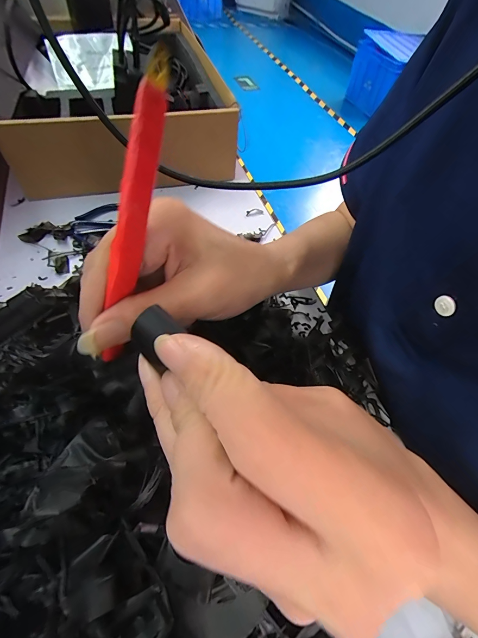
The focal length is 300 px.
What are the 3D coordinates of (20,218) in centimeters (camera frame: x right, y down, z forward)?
(-24.8, -11.4, 34.6)

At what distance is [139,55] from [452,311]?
0.379m

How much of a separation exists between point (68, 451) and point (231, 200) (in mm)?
420

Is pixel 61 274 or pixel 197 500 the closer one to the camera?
pixel 197 500

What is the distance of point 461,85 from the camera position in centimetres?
15.0

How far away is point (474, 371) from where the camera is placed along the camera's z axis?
0.167m

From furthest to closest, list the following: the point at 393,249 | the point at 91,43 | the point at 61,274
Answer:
the point at 91,43 > the point at 61,274 > the point at 393,249

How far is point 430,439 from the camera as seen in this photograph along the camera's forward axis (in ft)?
0.668

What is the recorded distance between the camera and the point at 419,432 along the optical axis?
0.210 meters

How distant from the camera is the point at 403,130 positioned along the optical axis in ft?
0.569

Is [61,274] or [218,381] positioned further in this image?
[61,274]

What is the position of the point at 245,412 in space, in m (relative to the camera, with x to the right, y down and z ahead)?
(0.002, 0.022, 0.071)

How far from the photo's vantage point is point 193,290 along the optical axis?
14.2 centimetres

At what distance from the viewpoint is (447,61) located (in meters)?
0.179

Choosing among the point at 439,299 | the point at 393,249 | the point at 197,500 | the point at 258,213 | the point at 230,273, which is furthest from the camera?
the point at 258,213

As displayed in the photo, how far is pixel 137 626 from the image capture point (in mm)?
114

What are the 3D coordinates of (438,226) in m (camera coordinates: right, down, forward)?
(0.116, -0.054, 0.177)

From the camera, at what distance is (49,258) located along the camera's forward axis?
30.7 centimetres

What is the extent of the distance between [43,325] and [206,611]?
0.206 metres

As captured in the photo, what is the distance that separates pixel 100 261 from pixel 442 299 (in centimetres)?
17.8

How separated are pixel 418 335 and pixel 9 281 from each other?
0.352m

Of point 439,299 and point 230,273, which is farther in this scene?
point 439,299

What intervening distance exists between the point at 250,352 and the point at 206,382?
11.1 cm
